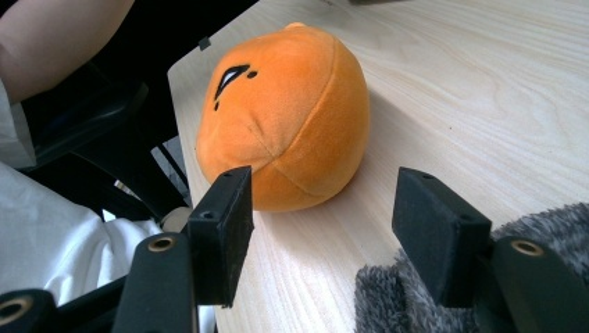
Q1. Okay, the cloth at (417, 297) versus the round orange plush toy at (292, 110): which one's closer to the camera?
A1. the cloth

Q2. Length of the straight line joining the cloth at (417, 297) and the round orange plush toy at (292, 110)? (Unit: m)
A2. about 0.101 m

Q3. What's the as-the-crow-flies distance from pixel (350, 239) to pixel (260, 194)? (Unit: m)
A3. about 0.067 m

Q4. Range to pixel (417, 239)? (Unit: m)
A4. about 0.087 m

